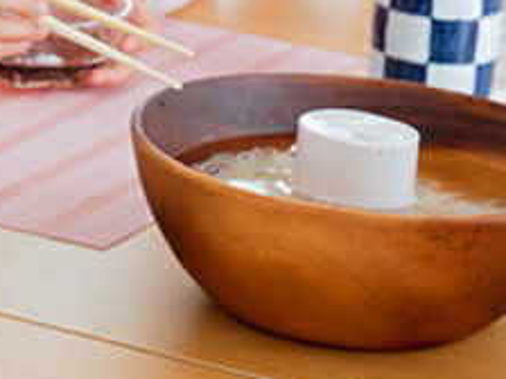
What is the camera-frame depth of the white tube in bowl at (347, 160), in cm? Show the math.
Opposite edges: (292, 161), (418, 161)
True span across the line of sight ≈ 6.3 cm
Apparent span = 418 - 292 = 126 px
Focal length ≈ 4140 px
Distance from the camera = focal length * true span / apparent span = 4140 * 6.3 / 126 = 207.0 cm
